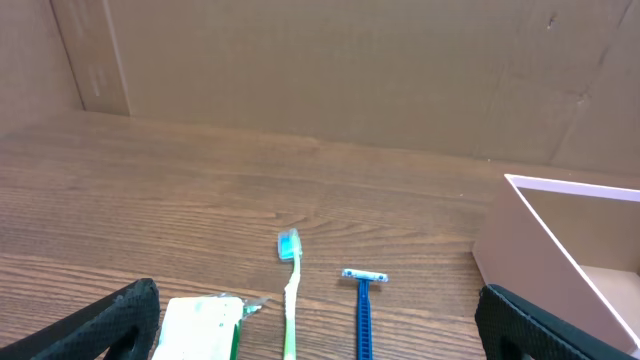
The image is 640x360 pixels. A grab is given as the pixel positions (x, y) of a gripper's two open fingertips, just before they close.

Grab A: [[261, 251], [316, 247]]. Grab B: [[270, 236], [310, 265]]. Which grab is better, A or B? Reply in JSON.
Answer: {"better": "A", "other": "slips"}

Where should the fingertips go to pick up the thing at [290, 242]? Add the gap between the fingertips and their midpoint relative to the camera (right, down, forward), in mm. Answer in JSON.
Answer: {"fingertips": [[269, 257], [311, 254]], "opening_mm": 45, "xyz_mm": [-32, 78, 340]}

